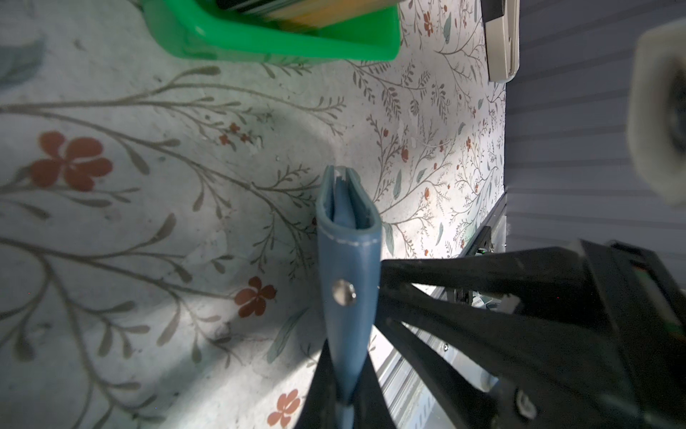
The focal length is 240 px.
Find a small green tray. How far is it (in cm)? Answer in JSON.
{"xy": [201, 31], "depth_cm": 5.1}
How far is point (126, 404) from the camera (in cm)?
7.8
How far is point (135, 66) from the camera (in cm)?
7.4
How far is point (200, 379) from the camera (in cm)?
9.5
